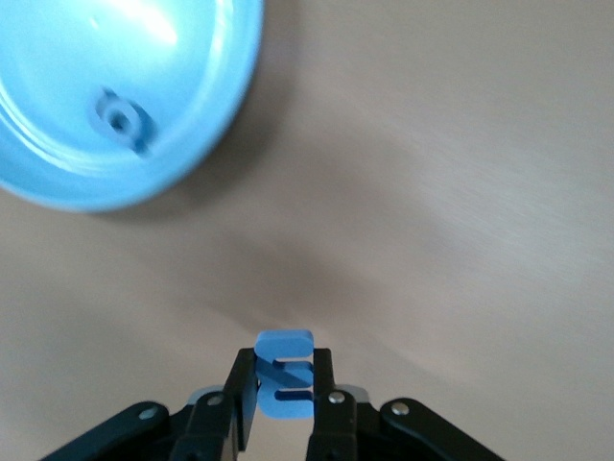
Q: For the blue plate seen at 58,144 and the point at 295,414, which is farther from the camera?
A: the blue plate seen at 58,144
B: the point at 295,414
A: A
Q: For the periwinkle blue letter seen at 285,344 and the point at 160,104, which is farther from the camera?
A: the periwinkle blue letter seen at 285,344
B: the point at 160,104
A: B
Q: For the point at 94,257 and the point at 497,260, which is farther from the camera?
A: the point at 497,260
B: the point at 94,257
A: B
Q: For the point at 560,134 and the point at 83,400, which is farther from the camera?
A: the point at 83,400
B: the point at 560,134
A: A
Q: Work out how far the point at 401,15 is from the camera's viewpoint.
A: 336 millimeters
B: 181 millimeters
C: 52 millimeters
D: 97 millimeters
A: B
